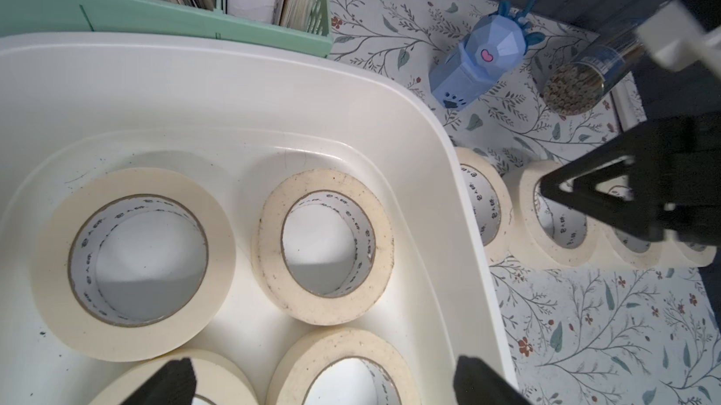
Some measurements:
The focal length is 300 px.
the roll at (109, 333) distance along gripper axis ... 0.065 m
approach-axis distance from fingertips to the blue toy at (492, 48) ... 0.268 m
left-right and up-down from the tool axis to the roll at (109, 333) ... left by 0.128 m and down by 0.057 m
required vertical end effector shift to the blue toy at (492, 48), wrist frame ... up by 0.087 m
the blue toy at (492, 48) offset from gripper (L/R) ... right by 0.172 m
